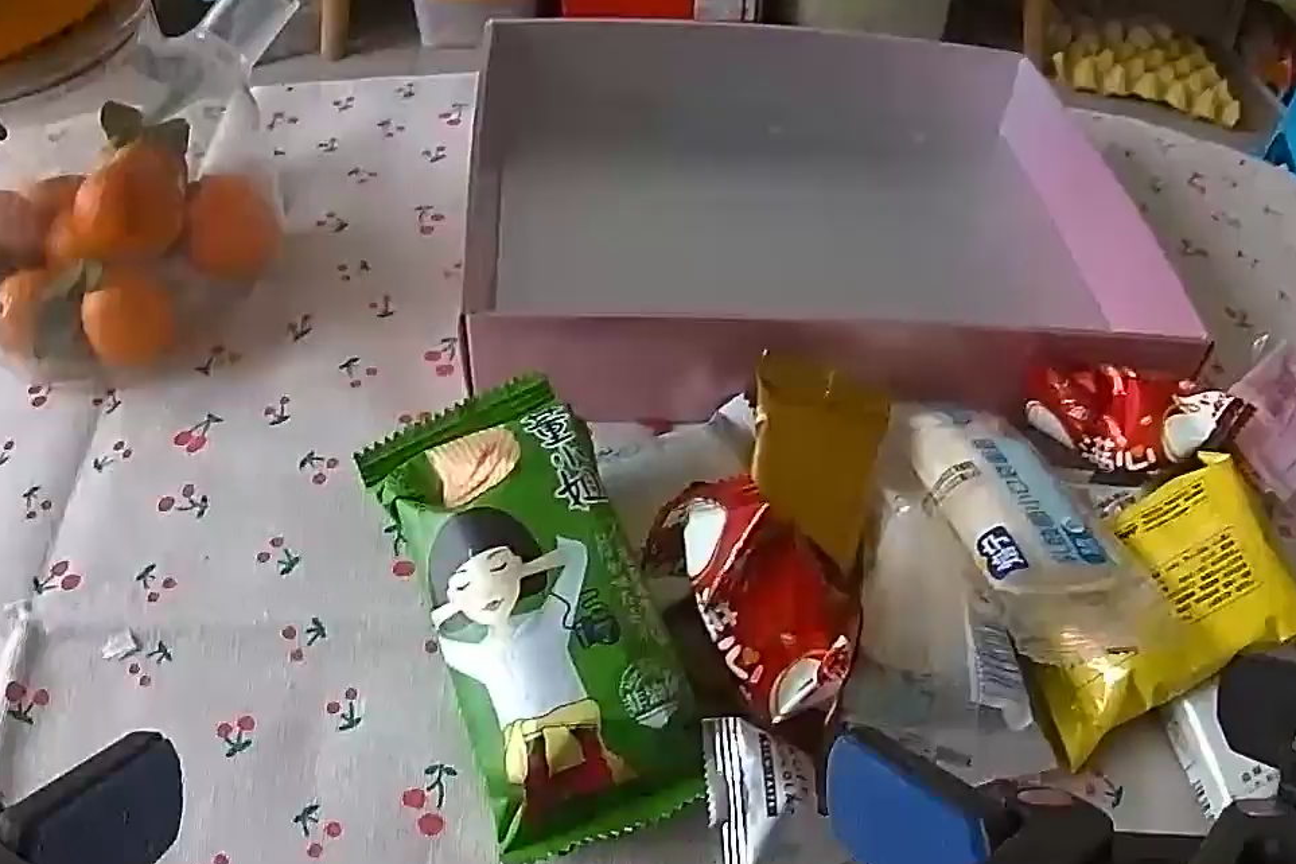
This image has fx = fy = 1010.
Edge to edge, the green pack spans 5 centimetres.
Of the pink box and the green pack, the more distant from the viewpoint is the pink box.
